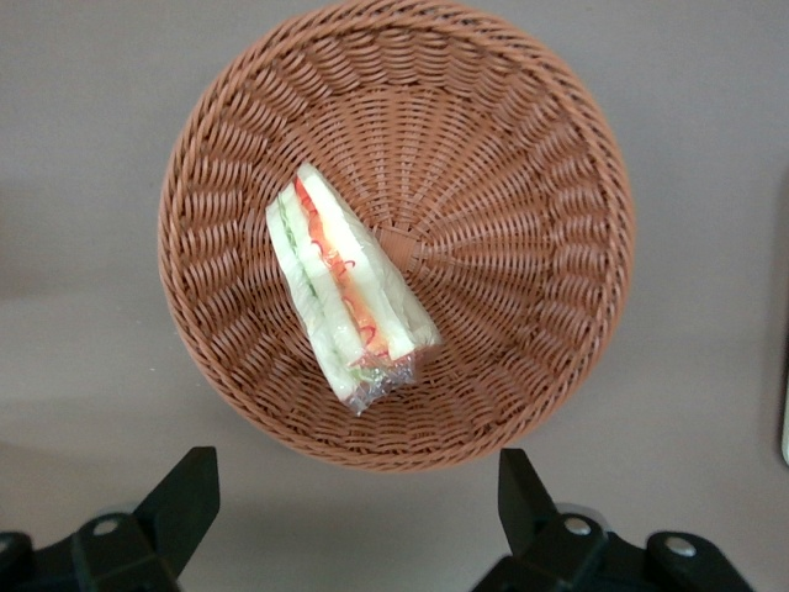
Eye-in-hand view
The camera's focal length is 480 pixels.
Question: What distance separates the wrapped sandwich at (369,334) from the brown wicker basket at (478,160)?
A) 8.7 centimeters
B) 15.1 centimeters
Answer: B

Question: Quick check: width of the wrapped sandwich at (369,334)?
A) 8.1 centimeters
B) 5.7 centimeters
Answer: B

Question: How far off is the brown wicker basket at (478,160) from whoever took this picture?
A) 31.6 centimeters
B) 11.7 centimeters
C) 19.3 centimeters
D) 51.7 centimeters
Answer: A

